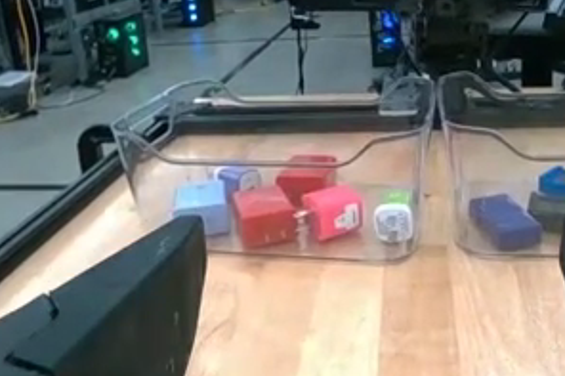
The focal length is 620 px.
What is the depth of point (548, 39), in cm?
92.8
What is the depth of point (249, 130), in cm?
78.4
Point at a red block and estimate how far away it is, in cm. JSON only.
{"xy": [300, 180], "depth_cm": 48.6}
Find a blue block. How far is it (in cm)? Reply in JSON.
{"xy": [499, 216], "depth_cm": 45.2}
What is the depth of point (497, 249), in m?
0.461
